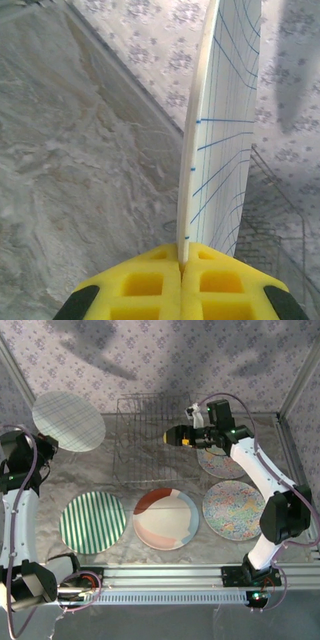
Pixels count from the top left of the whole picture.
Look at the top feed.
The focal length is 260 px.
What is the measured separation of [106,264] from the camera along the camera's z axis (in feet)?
1.245

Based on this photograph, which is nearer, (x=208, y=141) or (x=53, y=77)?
(x=208, y=141)

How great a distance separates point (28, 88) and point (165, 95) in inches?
10.49

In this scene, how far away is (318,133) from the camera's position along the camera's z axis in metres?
0.480

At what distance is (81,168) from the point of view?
1.310ft

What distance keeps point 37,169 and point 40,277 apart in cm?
13.5

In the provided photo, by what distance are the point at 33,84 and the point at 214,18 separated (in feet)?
1.231

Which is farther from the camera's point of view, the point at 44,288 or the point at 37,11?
the point at 37,11

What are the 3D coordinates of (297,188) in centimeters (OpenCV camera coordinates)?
(32.3, 6.6, 59.1)

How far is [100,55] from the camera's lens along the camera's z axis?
1.626ft

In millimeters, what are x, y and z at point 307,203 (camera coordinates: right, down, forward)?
(360, 106, 611)

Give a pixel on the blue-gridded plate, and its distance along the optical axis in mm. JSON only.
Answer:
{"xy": [224, 133], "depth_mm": 130}

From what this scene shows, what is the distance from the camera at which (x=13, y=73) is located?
376mm

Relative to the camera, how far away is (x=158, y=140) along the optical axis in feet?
1.744

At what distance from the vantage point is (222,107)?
11.6 cm

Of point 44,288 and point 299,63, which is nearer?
point 44,288

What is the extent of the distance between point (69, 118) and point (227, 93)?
337 millimetres

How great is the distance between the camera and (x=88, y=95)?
1.477 ft
